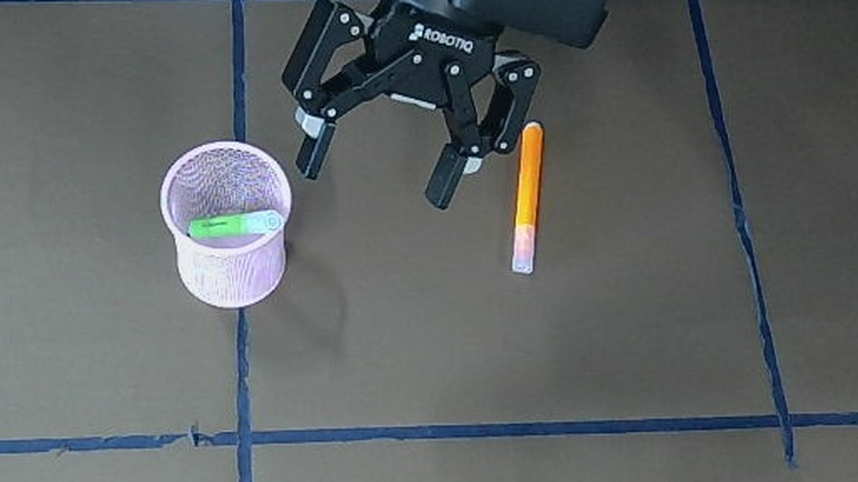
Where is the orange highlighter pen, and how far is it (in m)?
(533, 144), 0.938 m
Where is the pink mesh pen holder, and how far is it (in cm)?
(224, 200), 89.6 cm
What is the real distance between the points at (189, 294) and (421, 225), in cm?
19.1
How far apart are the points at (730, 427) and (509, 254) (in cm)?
21.0
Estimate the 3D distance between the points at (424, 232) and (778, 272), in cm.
28.0
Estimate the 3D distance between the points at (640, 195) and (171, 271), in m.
0.380
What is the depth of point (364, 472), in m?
0.829
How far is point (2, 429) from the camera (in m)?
0.830
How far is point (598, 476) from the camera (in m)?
0.839
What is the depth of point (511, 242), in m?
0.913
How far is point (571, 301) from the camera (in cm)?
88.9
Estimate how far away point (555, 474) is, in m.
0.834
